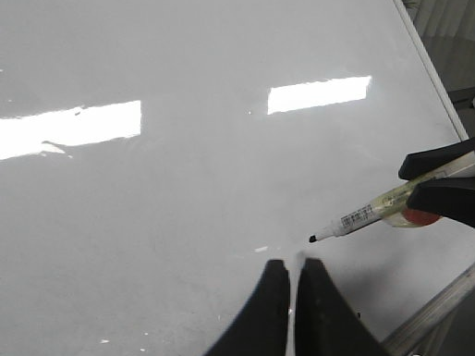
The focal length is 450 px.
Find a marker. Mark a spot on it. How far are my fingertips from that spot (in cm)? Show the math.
Where the fingertips would meet: at (294, 292), depth: about 11.6 cm
Marker: at (389, 208), depth: about 30.0 cm
Forward = object depth - fingertip depth = 30.0 - 11.6 = 18.4 cm
Right of the fingertips: about 6.2 cm
Down from the fingertips: about -0.3 cm
Straight-line distance = sqrt(forward^2 + right^2 + down^2) = sqrt(18.4^2 + 6.2^2 + (-0.3)^2) = 19.4 cm
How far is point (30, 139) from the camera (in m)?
0.239
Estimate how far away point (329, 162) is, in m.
0.396
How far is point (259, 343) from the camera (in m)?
0.075
